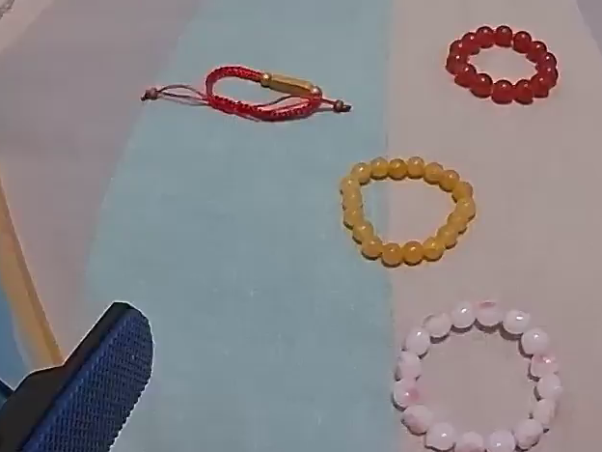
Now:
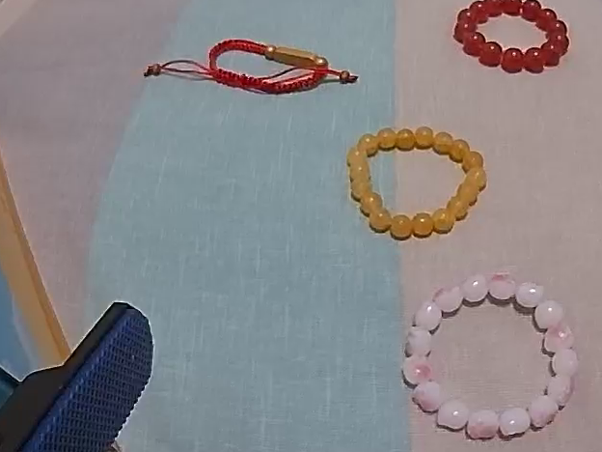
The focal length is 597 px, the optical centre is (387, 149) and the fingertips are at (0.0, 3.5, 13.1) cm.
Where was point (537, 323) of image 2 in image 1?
[524, 349]
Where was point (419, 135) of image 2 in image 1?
[410, 165]
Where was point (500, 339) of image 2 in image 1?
[488, 364]
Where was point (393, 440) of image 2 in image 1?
out of view
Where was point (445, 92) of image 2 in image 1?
[436, 122]
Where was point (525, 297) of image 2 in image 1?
[512, 324]
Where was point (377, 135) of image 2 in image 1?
[370, 164]
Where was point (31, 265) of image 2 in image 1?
[30, 286]
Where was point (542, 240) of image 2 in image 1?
[529, 269]
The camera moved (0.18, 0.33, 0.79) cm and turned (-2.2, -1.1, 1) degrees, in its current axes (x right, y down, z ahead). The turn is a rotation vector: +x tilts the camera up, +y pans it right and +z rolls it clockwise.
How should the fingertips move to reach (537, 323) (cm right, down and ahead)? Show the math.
In image 1: (524, 349)
Lens distortion: too large to triangulate
Depth ≈ 23.9 cm
Right of the camera ≈ 6.3 cm
Down from the camera ≈ 7.3 cm
Offset = (right, down, depth) - fingertips = (6.3, 7.3, 23.9) - (0.0, 3.5, 13.1) = (6.3, 3.8, 10.8) cm
Would closing now pinch that exact spot? no
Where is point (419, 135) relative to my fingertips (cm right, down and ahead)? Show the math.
In image 1: (410, 165)
Lens distortion: small
Without the rotation = (410, 165) rotated by (2.2, 1.1, -1) degrees = (422, 142)
Parallax in y = 142 - 135 = 7 px, too small to triangulate
Depth ≈ 30.6 cm
Right of the camera = (x - centre x) · depth / focal length = (419 - 387) · 30.6 / 597 = 1.6 cm
Down from the camera = (y - centre y) · depth / focal length = (135 - 149) · 30.6 / 597 = -0.7 cm
Offset = (right, down, depth) - fingertips = (1.6, -0.7, 30.6) - (0.0, 3.5, 13.1) = (1.6, -4.2, 17.5) cm
Would closing now pinch that exact spot? no
